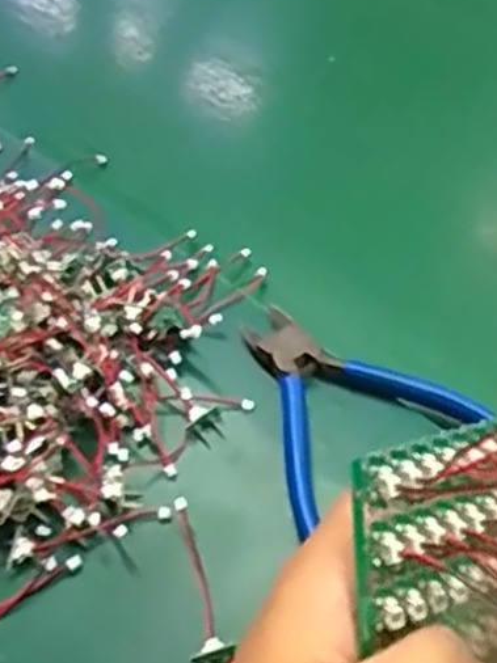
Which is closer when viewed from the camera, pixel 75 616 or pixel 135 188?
pixel 75 616

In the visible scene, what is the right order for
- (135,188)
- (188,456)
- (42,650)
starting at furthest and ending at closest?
(135,188) > (188,456) > (42,650)

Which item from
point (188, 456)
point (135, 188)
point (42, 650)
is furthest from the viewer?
point (135, 188)

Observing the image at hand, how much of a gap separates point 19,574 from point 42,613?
1.7cm

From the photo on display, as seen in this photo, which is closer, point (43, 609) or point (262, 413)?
point (43, 609)

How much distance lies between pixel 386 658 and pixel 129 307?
21.2cm

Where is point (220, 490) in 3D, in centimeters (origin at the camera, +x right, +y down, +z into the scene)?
(-1.0, 6.2, 38.0)

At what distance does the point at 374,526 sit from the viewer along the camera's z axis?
25.3cm

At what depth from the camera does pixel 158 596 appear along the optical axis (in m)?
0.362

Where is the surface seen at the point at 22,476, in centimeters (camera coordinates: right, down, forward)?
(-8.6, 5.4, 37.1)

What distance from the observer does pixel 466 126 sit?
1.295m

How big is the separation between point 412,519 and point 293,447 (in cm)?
12.3

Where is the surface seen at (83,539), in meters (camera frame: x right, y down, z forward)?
(-0.062, 0.077, 0.368)

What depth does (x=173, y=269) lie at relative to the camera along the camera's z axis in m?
0.438

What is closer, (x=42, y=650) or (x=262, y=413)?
(x=42, y=650)

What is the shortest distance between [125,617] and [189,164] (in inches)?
42.88

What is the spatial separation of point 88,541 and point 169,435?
55mm

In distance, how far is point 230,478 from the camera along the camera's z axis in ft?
1.255

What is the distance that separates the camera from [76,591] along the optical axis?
0.364 meters

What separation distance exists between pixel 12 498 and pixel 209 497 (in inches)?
2.95

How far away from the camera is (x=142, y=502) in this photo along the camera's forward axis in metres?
0.380

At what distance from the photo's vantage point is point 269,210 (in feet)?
4.833

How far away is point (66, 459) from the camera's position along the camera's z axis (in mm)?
396
